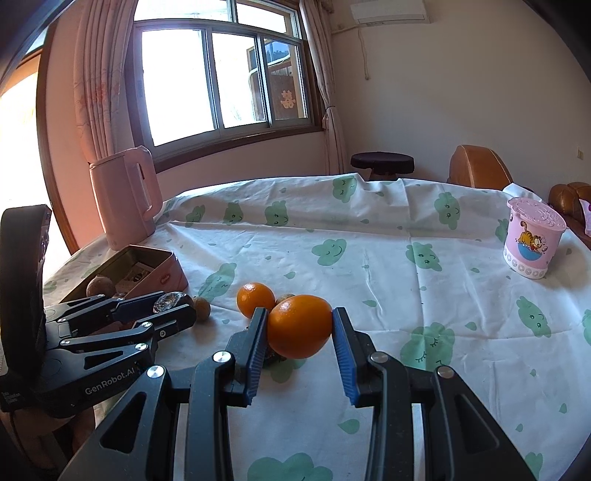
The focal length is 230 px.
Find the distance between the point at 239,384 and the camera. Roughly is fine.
7 centimetres
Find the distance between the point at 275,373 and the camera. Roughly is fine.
16 centimetres
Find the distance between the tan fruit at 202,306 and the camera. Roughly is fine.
21 centimetres
